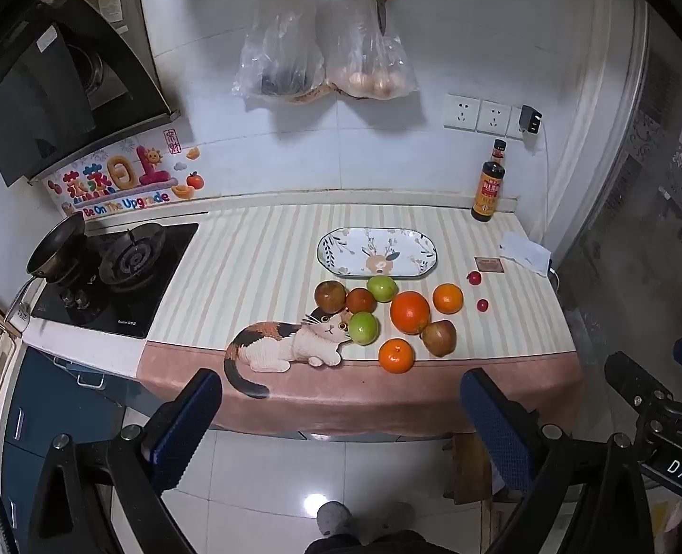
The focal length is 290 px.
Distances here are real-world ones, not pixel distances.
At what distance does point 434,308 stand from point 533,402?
0.315 meters

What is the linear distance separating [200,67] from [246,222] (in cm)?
45.9

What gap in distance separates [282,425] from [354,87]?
71.0cm

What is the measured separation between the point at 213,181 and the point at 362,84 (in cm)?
52.7

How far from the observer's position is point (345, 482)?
96.1 cm

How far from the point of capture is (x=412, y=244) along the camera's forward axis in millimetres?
691

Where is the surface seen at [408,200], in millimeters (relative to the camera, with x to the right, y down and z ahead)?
(196, -221, 801)

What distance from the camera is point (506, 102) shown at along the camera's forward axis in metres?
0.543

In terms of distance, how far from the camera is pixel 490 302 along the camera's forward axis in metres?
0.583

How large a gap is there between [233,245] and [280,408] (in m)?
0.440

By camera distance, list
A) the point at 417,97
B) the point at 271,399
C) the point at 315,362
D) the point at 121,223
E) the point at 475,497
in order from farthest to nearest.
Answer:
the point at 121,223, the point at 475,497, the point at 417,97, the point at 315,362, the point at 271,399

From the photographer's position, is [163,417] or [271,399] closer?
[163,417]

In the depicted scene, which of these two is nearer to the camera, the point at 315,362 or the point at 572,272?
the point at 315,362

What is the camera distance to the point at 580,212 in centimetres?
58.7

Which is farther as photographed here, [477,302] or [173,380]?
[477,302]

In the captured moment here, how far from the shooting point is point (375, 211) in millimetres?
796

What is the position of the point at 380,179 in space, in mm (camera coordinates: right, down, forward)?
(110, -272, 769)

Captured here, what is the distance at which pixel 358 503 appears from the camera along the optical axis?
89.7cm

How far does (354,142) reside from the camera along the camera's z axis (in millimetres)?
684

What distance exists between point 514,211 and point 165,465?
3.236ft

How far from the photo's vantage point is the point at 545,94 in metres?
0.493

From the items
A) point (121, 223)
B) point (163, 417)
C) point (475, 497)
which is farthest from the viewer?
point (121, 223)

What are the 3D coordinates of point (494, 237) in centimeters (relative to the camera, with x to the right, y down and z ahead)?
(42.4, -11.2, 71.7)
